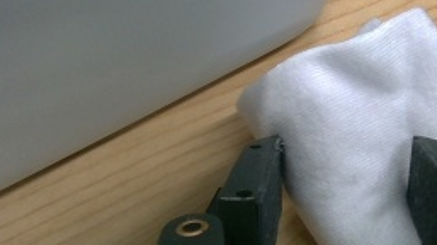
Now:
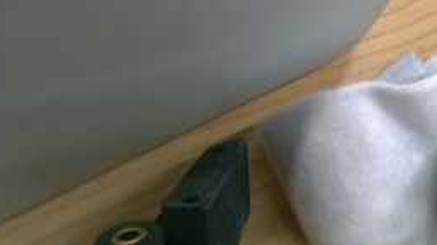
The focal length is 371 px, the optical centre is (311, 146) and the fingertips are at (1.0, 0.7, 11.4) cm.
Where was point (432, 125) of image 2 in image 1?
[385, 76]
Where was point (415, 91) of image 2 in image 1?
[356, 43]
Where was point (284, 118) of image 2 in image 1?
[249, 90]
